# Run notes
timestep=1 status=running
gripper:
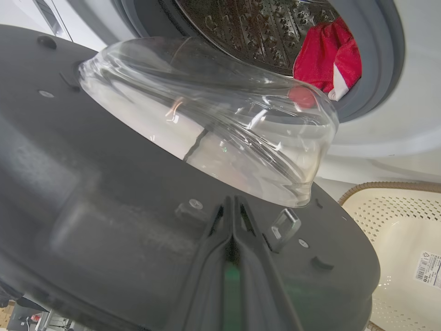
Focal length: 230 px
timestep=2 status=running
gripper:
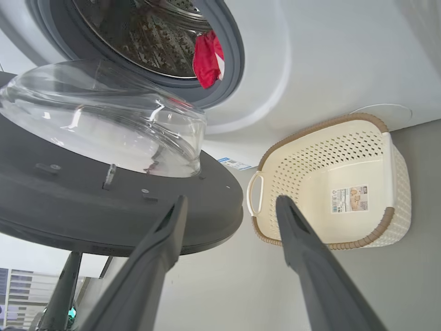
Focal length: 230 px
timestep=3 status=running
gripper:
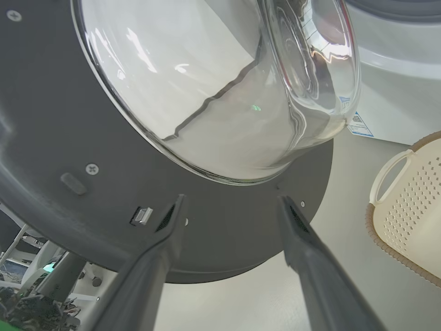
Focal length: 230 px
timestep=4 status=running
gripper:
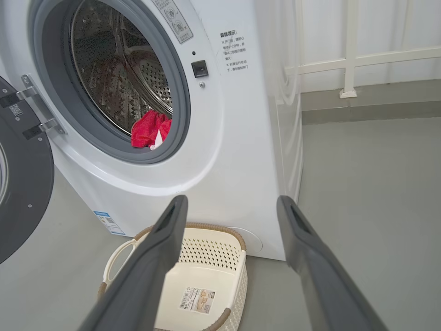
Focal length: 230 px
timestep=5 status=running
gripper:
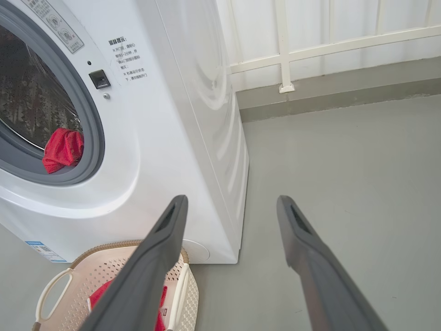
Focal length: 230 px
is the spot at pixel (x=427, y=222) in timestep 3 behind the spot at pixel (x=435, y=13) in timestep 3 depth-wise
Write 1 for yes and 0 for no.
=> 1
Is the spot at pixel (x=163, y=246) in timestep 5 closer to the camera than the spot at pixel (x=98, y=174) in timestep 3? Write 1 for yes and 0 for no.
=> 1
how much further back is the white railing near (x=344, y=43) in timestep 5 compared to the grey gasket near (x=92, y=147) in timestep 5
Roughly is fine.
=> 559 mm
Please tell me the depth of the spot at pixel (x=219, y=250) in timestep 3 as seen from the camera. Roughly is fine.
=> 223 mm
